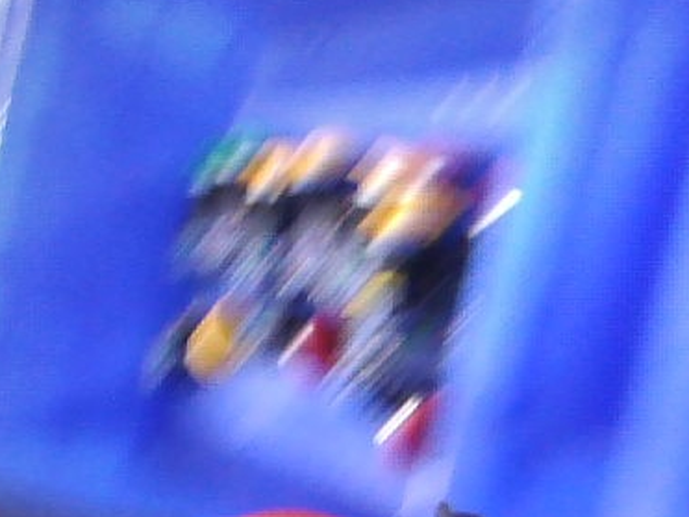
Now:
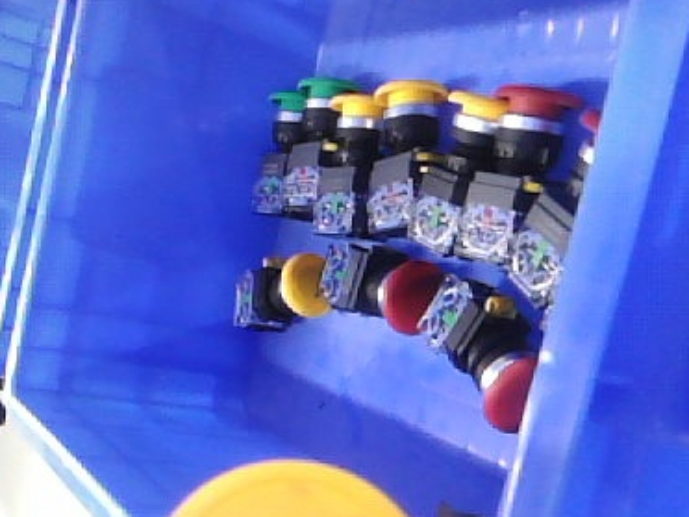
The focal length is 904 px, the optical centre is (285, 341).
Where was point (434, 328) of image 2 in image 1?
[346, 377]
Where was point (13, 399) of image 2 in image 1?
out of view
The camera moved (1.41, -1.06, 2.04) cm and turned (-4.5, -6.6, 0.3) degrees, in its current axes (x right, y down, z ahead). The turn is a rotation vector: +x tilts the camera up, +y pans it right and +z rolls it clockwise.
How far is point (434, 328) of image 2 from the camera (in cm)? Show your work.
Same point in image 1: (346, 377)
Lens distortion: small
With the camera's turn undone = (346, 377) rotated by (4.5, 6.6, -0.3) degrees = (452, 305)
Shift in y = 305 - 328 = -23 px
Pixels from centre = 305 - 341 = -36 px
Depth = (focal length * move down - pixels from centre * move ahead) / shift = (904 * (-1.06) - (-36) * 2.04) / (-23) = (-958.24 - (-73.44)) / (-23) = -884.8 / (-23) = 38.5 cm
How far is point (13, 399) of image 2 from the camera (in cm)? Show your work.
Same point in image 1: out of view, so can't triangulate
Depth by eye ≈ 50.6 cm
